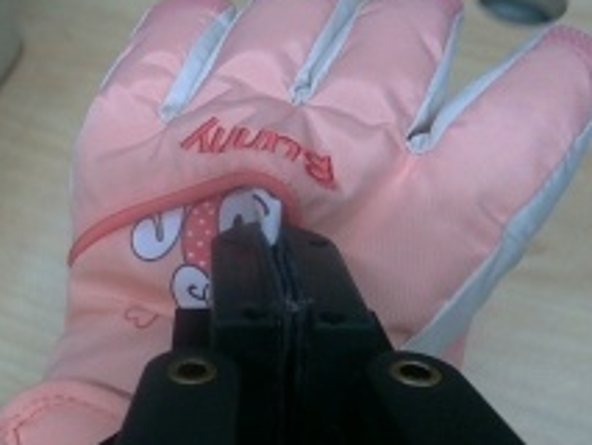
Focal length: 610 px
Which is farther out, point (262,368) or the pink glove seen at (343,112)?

pink glove seen at (343,112)

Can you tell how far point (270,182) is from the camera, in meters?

0.132

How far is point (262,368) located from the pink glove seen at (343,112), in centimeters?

8.2

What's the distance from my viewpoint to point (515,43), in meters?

0.348

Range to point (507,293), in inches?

10.4

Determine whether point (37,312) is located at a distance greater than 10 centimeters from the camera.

yes

